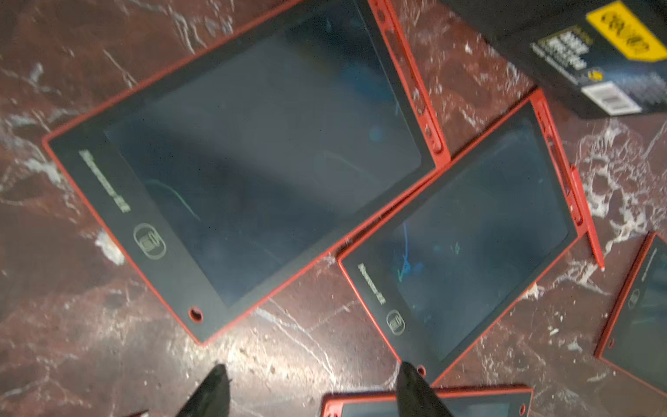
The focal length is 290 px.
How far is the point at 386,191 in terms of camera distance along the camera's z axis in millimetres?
221

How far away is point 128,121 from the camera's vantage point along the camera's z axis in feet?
0.511

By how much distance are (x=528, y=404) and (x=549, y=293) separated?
0.348ft

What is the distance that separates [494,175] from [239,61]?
215 millimetres

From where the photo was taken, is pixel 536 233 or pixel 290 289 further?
pixel 536 233

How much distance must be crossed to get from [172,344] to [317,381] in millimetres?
108

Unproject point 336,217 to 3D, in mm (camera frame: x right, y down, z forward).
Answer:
(2, 6, 209)

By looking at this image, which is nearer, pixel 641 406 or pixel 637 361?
pixel 637 361

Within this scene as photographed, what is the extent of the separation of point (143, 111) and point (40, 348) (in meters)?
0.139

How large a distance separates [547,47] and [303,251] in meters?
0.214

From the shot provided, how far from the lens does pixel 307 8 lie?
0.185m

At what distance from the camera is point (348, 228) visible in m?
0.213

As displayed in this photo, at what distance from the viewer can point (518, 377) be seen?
0.303 metres

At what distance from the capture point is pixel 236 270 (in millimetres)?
187

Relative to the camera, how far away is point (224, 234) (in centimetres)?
18.1

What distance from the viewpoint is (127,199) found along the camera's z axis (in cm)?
15.9

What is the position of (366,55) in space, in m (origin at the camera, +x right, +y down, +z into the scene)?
(0.021, -0.097, 0.202)

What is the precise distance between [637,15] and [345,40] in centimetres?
15.6

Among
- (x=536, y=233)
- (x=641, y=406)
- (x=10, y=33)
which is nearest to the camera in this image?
(x=10, y=33)

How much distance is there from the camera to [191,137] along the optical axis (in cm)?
16.8

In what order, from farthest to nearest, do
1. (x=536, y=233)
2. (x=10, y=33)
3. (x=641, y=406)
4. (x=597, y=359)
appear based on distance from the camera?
(x=641, y=406) > (x=597, y=359) > (x=536, y=233) > (x=10, y=33)

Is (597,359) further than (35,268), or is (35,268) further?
(597,359)

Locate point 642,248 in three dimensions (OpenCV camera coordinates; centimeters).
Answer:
(33.4, 4.1, 34.6)
